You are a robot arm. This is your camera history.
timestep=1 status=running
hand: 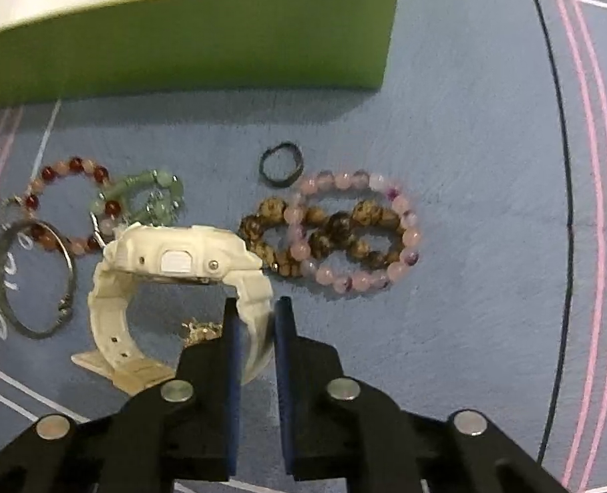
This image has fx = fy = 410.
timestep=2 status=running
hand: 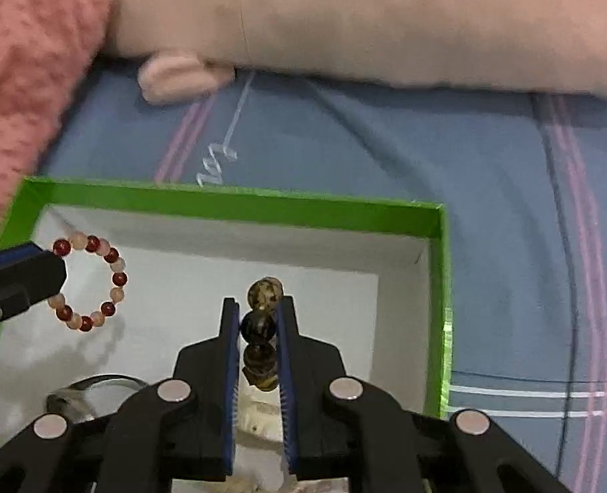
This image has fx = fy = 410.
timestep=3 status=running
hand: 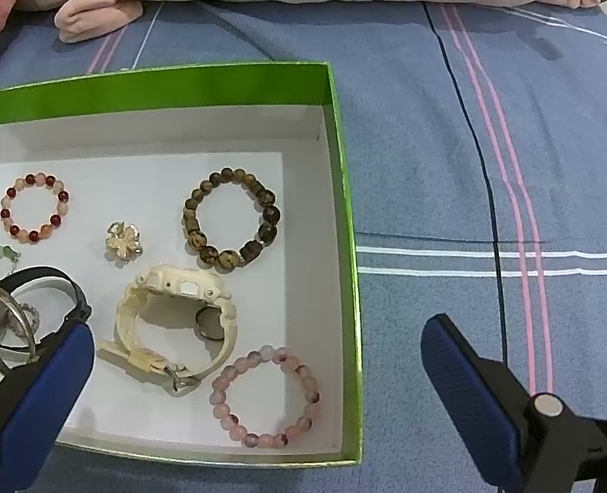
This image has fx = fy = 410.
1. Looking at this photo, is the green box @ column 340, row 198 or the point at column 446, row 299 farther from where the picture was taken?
the point at column 446, row 299
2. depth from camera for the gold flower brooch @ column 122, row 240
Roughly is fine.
23 centimetres
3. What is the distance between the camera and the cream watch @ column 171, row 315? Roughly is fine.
23 centimetres
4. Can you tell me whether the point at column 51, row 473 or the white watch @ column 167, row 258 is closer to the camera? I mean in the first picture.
the point at column 51, row 473
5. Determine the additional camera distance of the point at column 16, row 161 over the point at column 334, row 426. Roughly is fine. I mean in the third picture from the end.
12 centimetres
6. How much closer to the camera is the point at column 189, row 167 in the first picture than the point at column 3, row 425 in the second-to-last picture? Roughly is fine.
3 centimetres
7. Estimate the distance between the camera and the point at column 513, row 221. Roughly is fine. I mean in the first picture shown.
18 centimetres
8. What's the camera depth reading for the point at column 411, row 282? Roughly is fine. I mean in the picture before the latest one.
26 centimetres
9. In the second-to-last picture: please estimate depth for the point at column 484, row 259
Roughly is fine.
27 centimetres
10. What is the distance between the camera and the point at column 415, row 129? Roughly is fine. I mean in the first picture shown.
19 centimetres
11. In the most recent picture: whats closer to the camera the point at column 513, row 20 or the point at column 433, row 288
the point at column 433, row 288
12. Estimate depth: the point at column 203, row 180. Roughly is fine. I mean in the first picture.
19 centimetres
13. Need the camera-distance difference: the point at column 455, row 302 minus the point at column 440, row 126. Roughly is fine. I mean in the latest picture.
-5 centimetres
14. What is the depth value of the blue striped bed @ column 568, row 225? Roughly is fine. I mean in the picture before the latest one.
28 centimetres
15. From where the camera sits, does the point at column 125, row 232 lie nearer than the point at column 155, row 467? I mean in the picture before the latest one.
no
